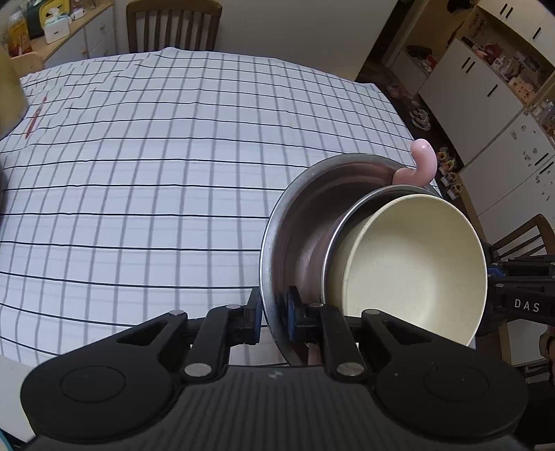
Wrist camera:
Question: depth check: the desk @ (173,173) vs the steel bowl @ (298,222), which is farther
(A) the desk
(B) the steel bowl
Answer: A

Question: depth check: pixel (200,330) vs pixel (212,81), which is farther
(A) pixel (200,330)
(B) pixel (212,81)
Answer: B

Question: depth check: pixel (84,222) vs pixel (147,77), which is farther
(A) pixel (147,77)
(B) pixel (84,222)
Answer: A

